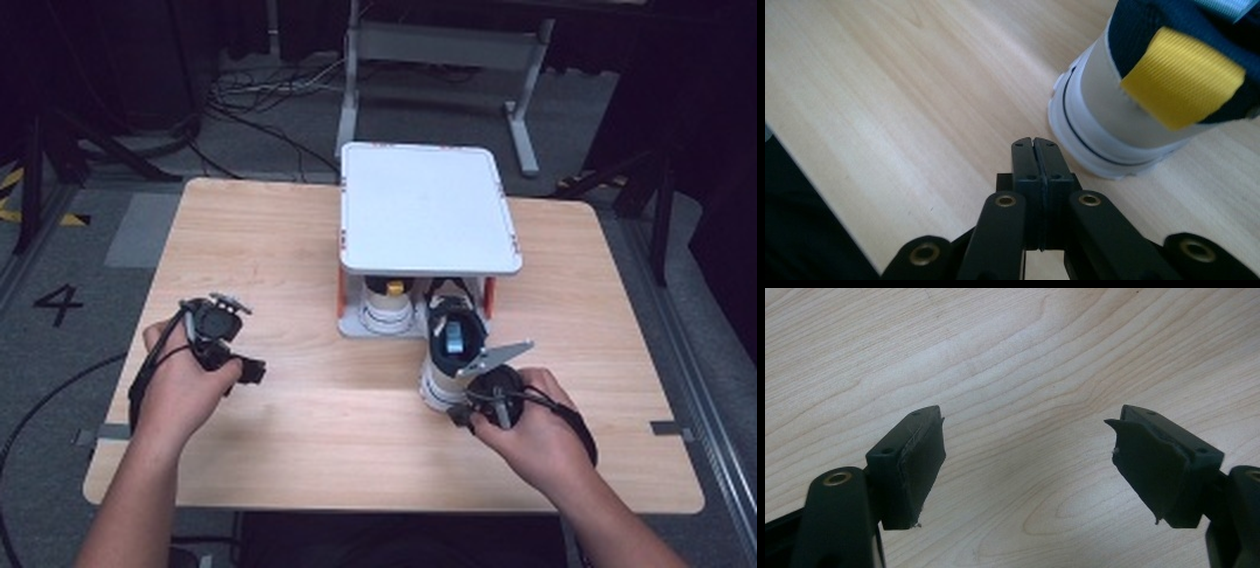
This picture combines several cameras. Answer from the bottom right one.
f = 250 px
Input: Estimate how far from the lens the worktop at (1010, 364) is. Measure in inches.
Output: 6.4 in
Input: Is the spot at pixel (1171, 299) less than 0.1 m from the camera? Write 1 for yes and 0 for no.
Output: 0
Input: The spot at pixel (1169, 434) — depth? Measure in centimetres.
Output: 7.9 cm
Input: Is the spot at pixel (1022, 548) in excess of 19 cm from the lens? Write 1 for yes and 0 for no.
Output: 0
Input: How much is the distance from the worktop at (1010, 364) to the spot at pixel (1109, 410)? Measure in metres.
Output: 0.068 m
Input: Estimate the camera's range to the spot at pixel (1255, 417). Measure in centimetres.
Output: 15.5 cm
